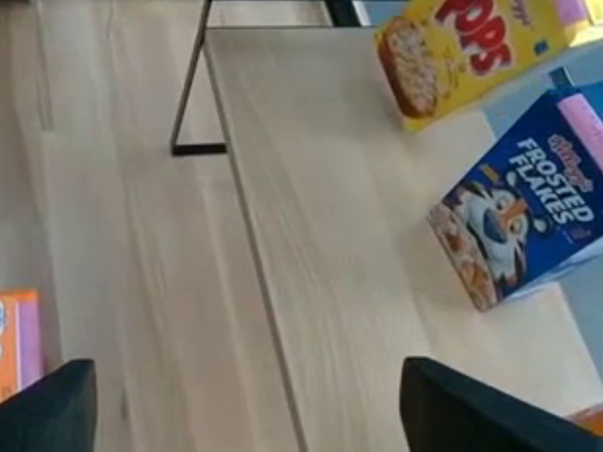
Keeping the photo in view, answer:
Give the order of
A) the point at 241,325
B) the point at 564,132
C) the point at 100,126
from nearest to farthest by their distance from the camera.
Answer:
the point at 564,132
the point at 241,325
the point at 100,126

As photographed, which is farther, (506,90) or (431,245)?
(431,245)

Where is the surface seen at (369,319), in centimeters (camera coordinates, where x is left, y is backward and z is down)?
(-3.8, -38.2, 5.6)

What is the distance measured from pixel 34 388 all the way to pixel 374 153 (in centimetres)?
37.7

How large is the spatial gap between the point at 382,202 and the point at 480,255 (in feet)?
0.229

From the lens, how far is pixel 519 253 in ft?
1.215

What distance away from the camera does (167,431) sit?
45.1 cm

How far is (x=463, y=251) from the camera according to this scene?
0.408 meters

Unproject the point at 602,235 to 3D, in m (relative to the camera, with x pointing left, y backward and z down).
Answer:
(-0.140, -0.327, 0.006)

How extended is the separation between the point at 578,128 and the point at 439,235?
4.70 inches

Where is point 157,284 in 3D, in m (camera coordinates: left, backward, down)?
(0.117, -0.506, 0.048)

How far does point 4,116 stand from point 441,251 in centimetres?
38.2

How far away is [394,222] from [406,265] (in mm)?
30

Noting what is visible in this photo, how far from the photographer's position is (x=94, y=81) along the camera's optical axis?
1.912ft

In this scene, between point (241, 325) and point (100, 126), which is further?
point (100, 126)

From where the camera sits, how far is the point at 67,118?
554 millimetres

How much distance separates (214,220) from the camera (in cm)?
55.4

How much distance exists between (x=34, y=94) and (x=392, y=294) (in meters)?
0.371

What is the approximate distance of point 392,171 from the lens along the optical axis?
1.454ft

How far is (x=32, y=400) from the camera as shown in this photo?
3.21 inches

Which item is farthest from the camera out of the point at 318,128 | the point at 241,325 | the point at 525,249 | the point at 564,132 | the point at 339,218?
the point at 241,325

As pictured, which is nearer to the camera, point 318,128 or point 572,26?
point 572,26

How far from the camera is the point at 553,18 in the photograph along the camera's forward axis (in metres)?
0.343
